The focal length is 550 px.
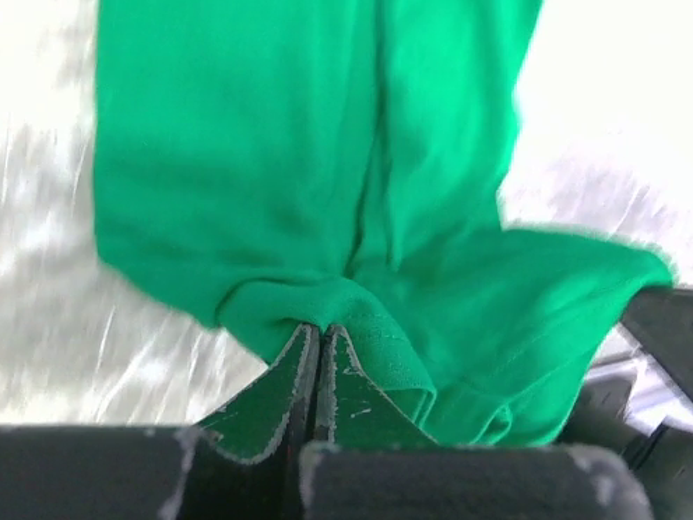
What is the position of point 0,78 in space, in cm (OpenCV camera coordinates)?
(-11.7, -6.1, 18.5)

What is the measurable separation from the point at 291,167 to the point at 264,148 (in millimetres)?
15

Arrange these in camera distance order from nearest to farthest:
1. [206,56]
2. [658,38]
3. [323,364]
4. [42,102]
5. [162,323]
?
[323,364], [42,102], [206,56], [162,323], [658,38]

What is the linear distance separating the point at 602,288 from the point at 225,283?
6.25 inches

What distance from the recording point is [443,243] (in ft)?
0.92

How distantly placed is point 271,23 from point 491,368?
0.17m

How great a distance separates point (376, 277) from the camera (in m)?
0.27

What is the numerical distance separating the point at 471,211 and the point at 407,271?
2.06 inches

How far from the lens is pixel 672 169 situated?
469 millimetres

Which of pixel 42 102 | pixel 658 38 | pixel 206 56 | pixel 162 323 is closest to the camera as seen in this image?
pixel 42 102

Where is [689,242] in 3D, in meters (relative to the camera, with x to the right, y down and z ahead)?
(0.336, -0.017, 0.531)

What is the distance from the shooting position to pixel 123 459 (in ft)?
0.11

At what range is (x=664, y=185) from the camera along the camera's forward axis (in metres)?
0.47

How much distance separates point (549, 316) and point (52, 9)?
0.715 ft

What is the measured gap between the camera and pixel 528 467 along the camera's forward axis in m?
0.03

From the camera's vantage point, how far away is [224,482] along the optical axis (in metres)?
0.04

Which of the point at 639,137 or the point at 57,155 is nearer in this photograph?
the point at 57,155

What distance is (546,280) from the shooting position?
231mm

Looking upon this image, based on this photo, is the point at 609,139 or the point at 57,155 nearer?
the point at 57,155

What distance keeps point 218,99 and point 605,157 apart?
303mm

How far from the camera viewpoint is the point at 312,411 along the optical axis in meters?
0.09

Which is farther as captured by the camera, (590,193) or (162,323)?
(590,193)

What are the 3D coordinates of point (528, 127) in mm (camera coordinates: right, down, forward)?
(115, -83, 346)
